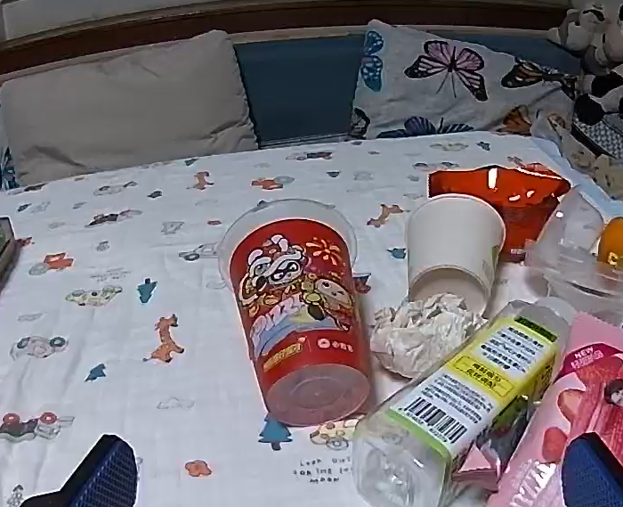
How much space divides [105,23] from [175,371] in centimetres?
161.3

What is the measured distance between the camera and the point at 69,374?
1.126 feet

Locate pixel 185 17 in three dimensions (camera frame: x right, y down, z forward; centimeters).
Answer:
(-38.9, -72.1, 153.4)

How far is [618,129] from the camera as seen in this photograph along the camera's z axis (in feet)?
4.13

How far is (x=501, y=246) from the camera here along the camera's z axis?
15.11 inches

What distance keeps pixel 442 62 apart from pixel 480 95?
125mm

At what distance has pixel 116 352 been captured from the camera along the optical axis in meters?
0.36

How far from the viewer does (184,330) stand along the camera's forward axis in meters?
0.38

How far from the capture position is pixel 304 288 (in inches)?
11.57

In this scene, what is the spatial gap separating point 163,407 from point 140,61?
110.3cm

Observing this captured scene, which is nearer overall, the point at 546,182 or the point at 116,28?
the point at 546,182

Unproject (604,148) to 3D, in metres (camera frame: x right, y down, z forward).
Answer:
(0.771, -0.290, 1.285)

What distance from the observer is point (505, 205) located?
0.39 meters

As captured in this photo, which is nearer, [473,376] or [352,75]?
[473,376]

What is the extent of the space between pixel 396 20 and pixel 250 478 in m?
1.63

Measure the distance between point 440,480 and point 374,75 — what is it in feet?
4.03

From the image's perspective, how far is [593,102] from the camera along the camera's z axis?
1.32 m

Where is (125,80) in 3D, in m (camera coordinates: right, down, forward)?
(-0.436, -0.405, 1.183)

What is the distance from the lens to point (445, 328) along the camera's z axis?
0.931 ft

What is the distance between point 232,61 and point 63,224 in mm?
857

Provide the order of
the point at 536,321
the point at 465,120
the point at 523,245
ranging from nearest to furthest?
1. the point at 536,321
2. the point at 523,245
3. the point at 465,120

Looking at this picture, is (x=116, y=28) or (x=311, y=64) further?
(x=116, y=28)

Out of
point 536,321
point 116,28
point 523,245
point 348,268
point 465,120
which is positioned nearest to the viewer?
point 536,321
